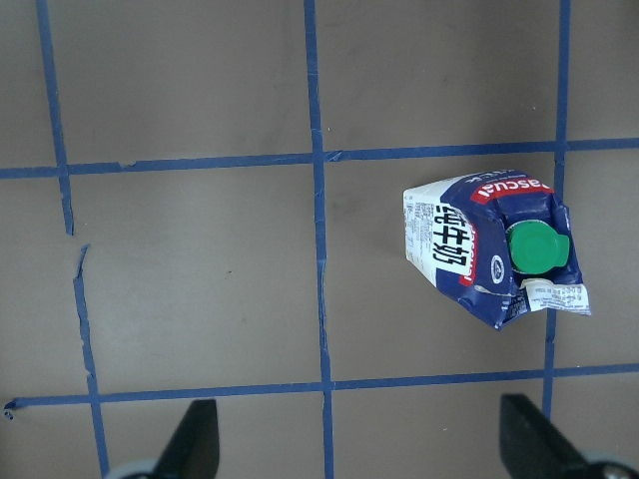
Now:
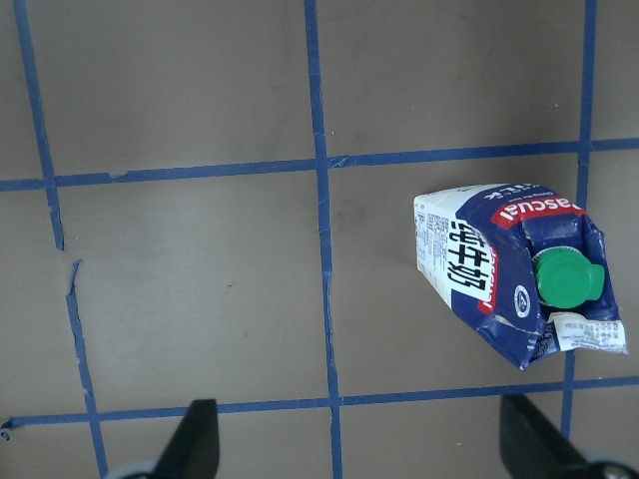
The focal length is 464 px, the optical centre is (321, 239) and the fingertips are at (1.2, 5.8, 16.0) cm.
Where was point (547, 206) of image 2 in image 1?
[520, 185]
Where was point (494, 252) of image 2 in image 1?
[474, 230]
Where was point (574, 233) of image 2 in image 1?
[543, 208]
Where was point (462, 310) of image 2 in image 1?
[446, 286]
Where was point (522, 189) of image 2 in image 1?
[499, 173]
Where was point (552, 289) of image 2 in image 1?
[523, 257]
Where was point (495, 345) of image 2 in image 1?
[474, 312]
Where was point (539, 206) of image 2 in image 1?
[513, 185]
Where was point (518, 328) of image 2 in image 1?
[494, 293]
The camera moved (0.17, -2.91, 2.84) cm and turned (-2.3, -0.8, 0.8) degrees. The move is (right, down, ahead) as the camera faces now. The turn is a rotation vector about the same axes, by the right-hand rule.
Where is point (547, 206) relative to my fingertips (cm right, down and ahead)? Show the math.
Match in image 1: (520, 185)
Lens distortion: small
With the camera's turn undone = (520, 185) rotated by (2.3, 0.8, -0.8) degrees = (528, 163)
Shift in y = 163 - 206 = -43 px
Pixels from centre = 163 - 239 = -76 px
Depth = (focal length * move down - pixels from centre * move ahead) / shift = (464 * (-2.91) - (-76) * 2.84) / (-43) = (-1350.24 - (-215.84)) / (-43) = -1134.4 / (-43) = 26.4 cm
Right of the camera = (x - centre x) * depth / focal length = (547 - 321) * 26.4 / 464 = 12.9 cm
Down from the camera = (y - centre y) * depth / focal length = (206 - 239) * 26.4 / 464 = -1.9 cm
From the fingertips = (right, down, depth) - fingertips = (12.9, -1.9, 26.4) - (1.2, 5.8, 16.0) = (11.7, -7.7, 10.4) cm
Is that point where the fingertips would close? no
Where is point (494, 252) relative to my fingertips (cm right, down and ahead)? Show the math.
Match in image 1: (474, 230)
Lens distortion: small
With the camera's turn undone = (474, 230) rotated by (2.3, 0.8, -0.8) degrees = (481, 209)
Shift in y = 209 - 252 = -43 px
Pixels from centre = 209 - 239 = -30 px
Depth = (focal length * move down - pixels from centre * move ahead) / shift = (464 * (-2.91) - (-30) * 2.84) / (-43) = (-1350.24 - (-85.2)) / (-43) = -1265.04 / (-43) = 29.4 cm
Right of the camera = (x - centre x) * depth / focal length = (494 - 321) * 29.4 / 464 = 11.0 cm
Down from the camera = (y - centre y) * depth / focal length = (252 - 239) * 29.4 / 464 = 0.8 cm
From the fingertips = (right, down, depth) - fingertips = (11.0, 0.8, 29.4) - (1.2, 5.8, 16.0) = (9.8, -5.0, 13.4) cm
Is that point where the fingertips would close? no
